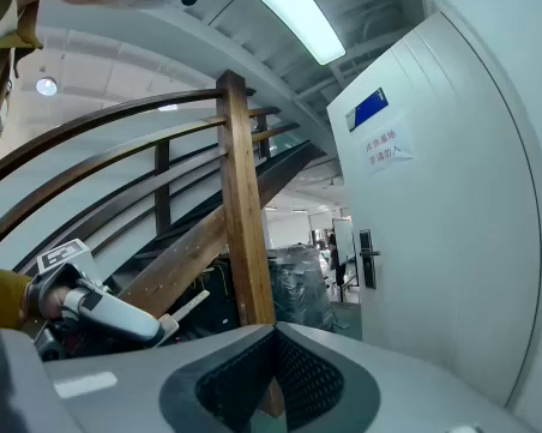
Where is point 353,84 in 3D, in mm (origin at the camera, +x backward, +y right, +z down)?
(-904, 467, -789)

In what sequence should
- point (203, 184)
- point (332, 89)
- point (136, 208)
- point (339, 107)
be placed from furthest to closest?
point (203, 184) > point (136, 208) > point (332, 89) > point (339, 107)

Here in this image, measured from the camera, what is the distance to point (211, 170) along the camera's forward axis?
2496 mm

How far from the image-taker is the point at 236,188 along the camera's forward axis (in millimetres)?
962

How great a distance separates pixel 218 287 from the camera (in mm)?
1311

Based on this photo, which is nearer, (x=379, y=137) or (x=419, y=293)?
(x=419, y=293)

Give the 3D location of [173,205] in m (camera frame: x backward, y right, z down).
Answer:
(-2.037, -1.163, -0.148)

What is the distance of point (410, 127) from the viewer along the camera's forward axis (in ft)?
2.128

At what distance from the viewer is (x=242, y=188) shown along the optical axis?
0.983 meters

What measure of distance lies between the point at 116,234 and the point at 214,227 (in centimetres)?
143.0

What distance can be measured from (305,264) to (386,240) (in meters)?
0.815

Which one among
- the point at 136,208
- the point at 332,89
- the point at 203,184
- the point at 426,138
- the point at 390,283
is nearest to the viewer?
the point at 426,138

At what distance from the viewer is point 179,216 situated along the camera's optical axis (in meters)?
2.056

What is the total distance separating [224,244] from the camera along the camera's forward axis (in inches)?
38.38

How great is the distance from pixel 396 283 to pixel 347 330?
1437mm

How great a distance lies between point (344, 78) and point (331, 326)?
88.83 inches

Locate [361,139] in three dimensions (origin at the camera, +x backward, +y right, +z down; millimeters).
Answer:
(-912, 491, -434)

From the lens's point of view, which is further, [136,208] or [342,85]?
[136,208]

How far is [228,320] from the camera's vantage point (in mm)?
1286

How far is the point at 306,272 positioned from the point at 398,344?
0.901 meters

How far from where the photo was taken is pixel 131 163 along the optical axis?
5.932 feet

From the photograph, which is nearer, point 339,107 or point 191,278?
point 191,278

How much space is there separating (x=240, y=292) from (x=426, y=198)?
1.003 metres
